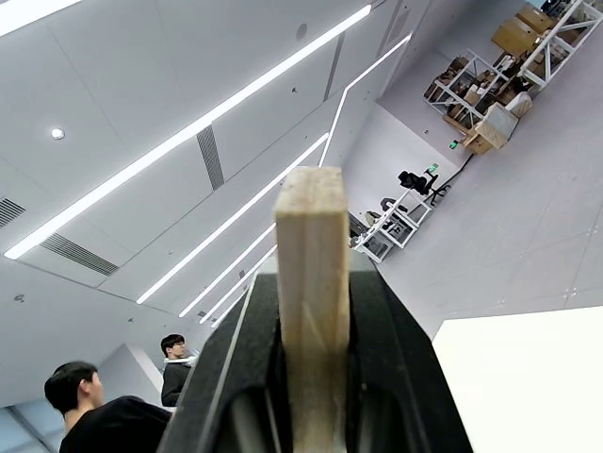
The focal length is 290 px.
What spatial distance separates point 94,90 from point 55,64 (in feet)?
0.788

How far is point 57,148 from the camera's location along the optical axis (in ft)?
5.908

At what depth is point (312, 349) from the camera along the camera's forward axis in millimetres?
65

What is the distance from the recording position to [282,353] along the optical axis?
0.065 metres

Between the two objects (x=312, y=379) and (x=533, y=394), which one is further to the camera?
(x=533, y=394)

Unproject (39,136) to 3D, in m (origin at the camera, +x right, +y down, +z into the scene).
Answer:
(-1.621, -0.611, 1.677)

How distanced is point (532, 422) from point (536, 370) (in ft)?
0.295

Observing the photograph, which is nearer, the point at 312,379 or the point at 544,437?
the point at 312,379

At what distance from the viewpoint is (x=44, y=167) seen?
1.807 metres

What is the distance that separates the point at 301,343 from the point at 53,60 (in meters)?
2.212

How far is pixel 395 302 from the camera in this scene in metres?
0.071

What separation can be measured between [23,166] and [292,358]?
8.025 feet

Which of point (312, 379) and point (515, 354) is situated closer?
point (312, 379)

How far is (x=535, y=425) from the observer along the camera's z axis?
39.8 cm

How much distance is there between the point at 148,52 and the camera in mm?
1831

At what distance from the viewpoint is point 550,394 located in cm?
41.2

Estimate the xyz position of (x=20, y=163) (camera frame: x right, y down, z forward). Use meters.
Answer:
(-1.750, -0.454, 1.689)

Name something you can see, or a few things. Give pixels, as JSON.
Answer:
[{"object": "ceiling", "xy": [142, 95]}]
